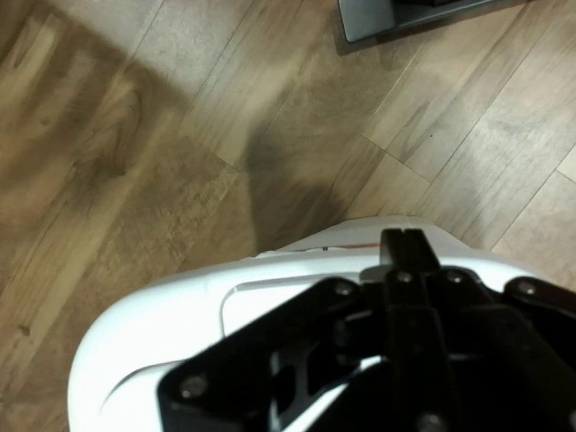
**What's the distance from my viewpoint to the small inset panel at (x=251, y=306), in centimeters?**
23.7 cm.

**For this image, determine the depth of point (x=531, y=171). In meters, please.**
0.713 m.

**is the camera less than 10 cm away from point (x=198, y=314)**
No.

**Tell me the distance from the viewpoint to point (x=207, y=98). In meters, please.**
0.853 m.

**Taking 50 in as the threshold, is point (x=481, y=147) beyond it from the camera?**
No.

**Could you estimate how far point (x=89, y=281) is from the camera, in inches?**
37.9 in.

